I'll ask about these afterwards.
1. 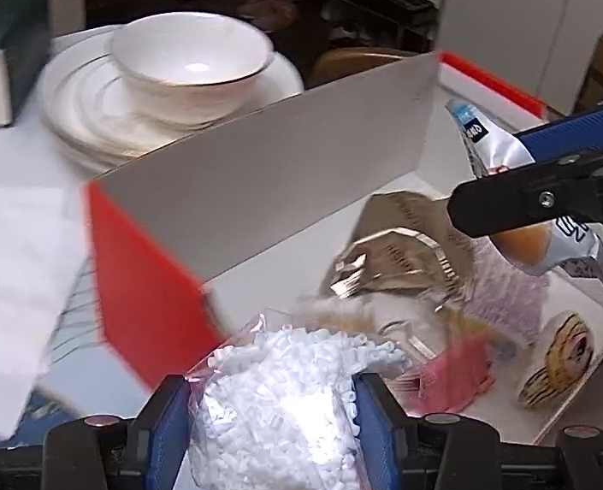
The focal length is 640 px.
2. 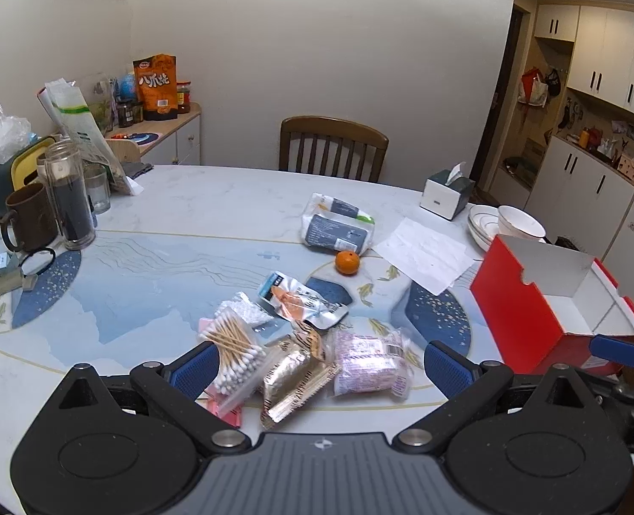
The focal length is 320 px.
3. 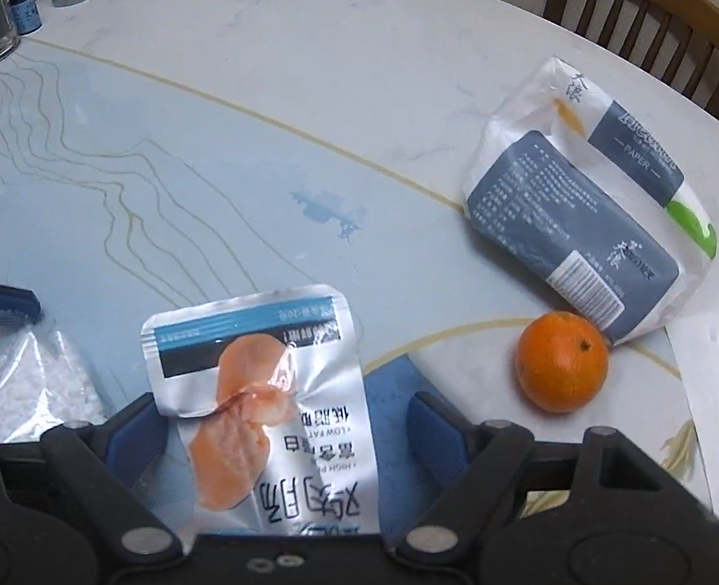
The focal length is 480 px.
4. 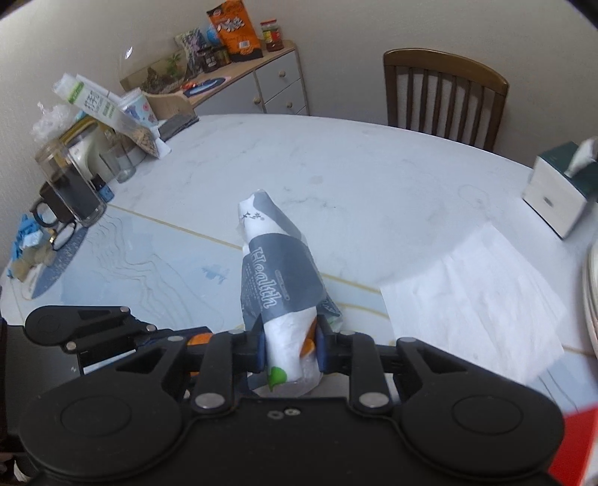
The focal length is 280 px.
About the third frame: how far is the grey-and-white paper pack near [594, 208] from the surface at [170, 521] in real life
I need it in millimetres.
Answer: 201
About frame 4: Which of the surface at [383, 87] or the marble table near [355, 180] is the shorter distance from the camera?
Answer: marble table near [355, 180]
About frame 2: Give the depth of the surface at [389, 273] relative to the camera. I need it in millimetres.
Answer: 497
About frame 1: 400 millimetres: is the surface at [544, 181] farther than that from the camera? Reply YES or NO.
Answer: NO
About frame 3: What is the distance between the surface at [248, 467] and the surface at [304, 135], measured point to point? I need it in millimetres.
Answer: 178
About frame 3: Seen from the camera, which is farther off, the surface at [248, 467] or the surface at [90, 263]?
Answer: surface at [90, 263]
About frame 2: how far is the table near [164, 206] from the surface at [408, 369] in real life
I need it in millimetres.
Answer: 524
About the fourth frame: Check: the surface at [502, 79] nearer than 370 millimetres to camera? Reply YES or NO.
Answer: NO
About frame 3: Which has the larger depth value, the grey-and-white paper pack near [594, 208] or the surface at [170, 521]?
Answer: grey-and-white paper pack near [594, 208]
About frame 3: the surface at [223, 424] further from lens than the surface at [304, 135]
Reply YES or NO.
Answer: NO
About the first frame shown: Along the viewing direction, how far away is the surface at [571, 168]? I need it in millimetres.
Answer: 165
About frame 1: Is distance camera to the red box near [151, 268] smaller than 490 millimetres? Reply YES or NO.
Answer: YES
